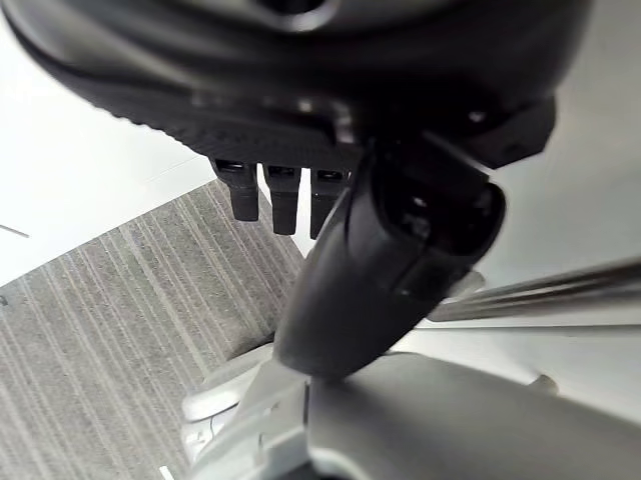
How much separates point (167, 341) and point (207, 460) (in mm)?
594

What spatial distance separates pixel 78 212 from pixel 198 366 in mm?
349

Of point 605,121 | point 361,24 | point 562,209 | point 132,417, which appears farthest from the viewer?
point 132,417

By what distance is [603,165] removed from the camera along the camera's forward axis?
0.072 metres

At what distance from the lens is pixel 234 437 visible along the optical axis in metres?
0.080

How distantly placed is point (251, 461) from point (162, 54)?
3.24 inches

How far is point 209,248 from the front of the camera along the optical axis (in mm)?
635

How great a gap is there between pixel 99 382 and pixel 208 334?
0.673 ft

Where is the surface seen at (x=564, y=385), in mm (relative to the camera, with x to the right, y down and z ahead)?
(100, 58, 130)

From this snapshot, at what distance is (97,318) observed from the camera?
1.908 ft

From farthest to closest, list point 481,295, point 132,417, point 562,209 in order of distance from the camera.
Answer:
point 132,417, point 481,295, point 562,209

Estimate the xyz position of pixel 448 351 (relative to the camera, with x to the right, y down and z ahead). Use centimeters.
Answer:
(7.9, 6.9, 20.9)

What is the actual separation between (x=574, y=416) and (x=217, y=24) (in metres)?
0.099

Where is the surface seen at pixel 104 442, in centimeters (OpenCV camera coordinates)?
(-41.1, 34.3, 54.1)

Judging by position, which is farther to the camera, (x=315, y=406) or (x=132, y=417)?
(x=132, y=417)

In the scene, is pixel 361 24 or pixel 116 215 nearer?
pixel 361 24

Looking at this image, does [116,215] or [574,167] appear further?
[116,215]

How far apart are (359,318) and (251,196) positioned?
0.094 m

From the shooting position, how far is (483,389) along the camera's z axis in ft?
0.227

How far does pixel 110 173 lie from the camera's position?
494 millimetres

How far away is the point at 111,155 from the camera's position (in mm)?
462

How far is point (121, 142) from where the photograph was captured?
17.82 inches

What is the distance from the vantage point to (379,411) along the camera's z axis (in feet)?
0.224
